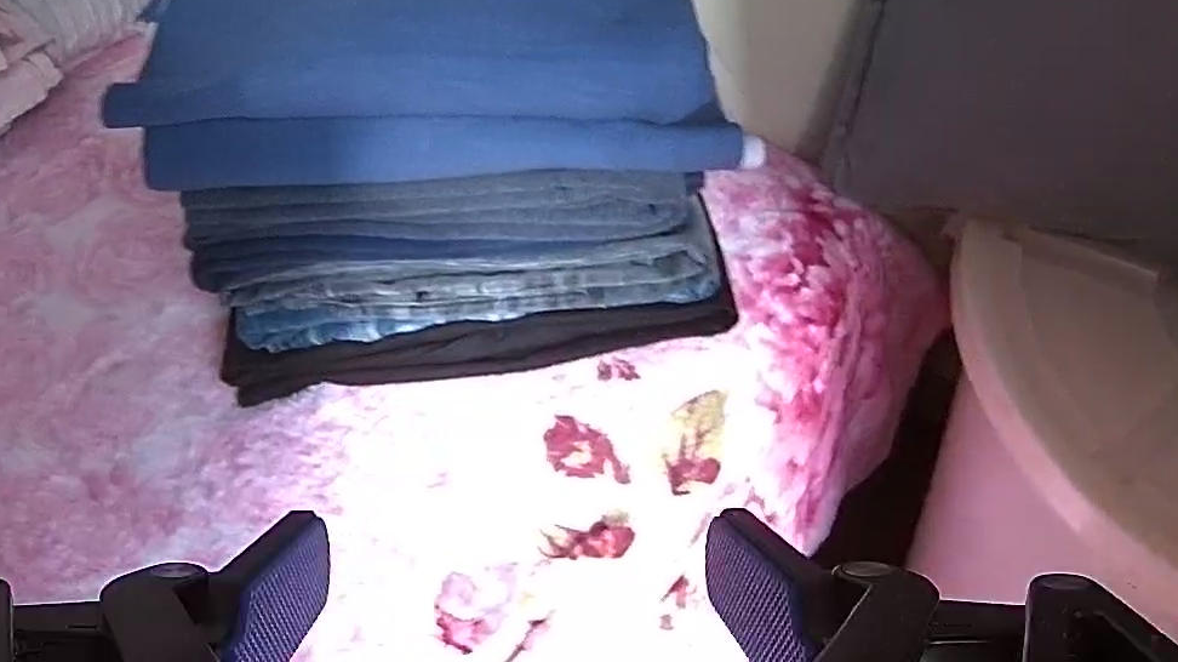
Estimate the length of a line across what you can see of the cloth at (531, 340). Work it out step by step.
Actual size ≈ 35.3 cm
Edges: (222, 361), (729, 328)
Size in pixels = √((729 - 222)² + (361 - 328)²) = 508 px
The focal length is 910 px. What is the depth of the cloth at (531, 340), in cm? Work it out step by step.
Depth = focal length × actual size / size in pixels = 910 × 35.3 / 508 = 63.2 cm
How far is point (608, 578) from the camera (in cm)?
51.6
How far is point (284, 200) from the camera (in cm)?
51.5
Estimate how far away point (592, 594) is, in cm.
51.3
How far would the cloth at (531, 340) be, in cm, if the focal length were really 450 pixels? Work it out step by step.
Depth = focal length × actual size / size in pixels = 450 × 35.3 / 508 = 31.3 cm
